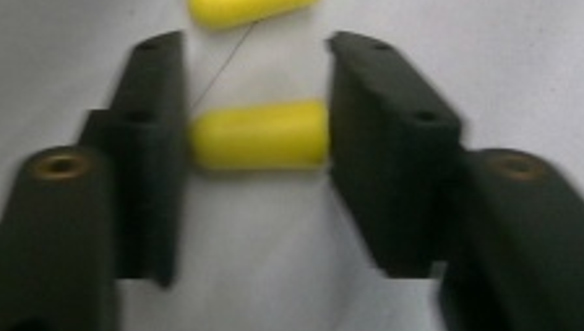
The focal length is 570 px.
How far away does the point at (139,71) sit from the point where this was shot? Write numbers in words.
Eight centimetres
Which one is farther, camera-wise: the point at (191,43) or the point at (35,170)?
The point at (191,43)
Checking: how far is the point at (494,43) from my camera right now? Write numbers in words.
Twelve centimetres
Taking depth into account, what's the distance between the point at (494,43) and the point at (191,43)? Write numbers in words.
Six centimetres
the point at (160,35) further than 20 centimetres from cam
(Y/N)
N
how far is it the point at (139,71) to the point at (569,186)
Write numbers in words.
Six centimetres
